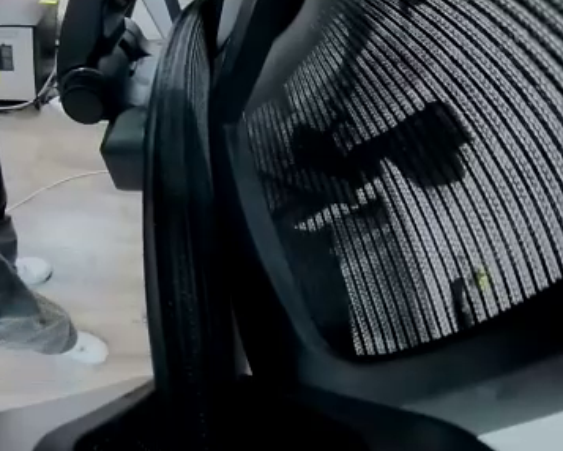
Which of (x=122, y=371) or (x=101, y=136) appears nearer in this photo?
(x=122, y=371)

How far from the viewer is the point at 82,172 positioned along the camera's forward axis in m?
0.97

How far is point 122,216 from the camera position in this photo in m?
1.04

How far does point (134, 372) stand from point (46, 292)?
0.54 m

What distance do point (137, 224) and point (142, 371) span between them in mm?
742

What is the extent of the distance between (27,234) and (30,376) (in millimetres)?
643

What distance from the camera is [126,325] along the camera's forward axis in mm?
845

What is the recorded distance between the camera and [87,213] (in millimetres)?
917

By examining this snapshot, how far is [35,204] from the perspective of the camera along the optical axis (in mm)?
741

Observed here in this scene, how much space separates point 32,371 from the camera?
479 millimetres

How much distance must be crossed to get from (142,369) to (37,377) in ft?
1.52

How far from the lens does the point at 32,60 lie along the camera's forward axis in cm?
65.4

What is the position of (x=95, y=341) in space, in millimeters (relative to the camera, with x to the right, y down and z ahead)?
(-717, 465, 682)

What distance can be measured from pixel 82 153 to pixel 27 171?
0.32 metres

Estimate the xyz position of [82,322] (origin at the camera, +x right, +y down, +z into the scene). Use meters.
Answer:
(-0.813, 0.407, 0.713)

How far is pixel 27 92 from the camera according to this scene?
0.76 m

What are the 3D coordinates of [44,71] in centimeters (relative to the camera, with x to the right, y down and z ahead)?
(-127.7, -100.4, 84.6)

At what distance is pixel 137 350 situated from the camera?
830 millimetres

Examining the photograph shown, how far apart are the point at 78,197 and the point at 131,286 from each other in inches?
21.55
